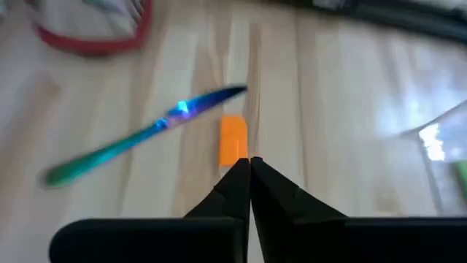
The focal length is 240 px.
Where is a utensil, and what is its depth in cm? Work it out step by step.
Location: (138, 136)
Opposite edges: (45, 183), (231, 86)
Span in the image = √((231 - 45)² + (183 - 86)²) = 210 px
Actual span ≈ 21.4 cm
Distance from the camera = focal length × actual span / span in the image = 240 × 21.4 / 210 = 24.5 cm
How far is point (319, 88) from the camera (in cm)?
31.8
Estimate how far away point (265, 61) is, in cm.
32.0
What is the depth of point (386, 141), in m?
0.303
